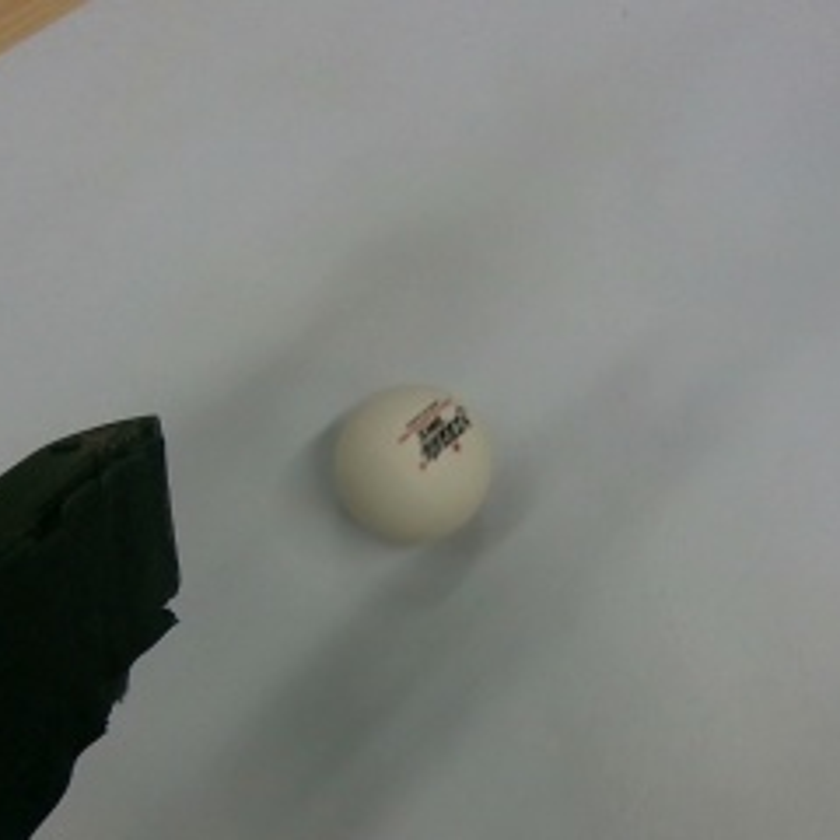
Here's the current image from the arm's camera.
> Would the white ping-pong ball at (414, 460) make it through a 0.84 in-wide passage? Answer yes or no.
no
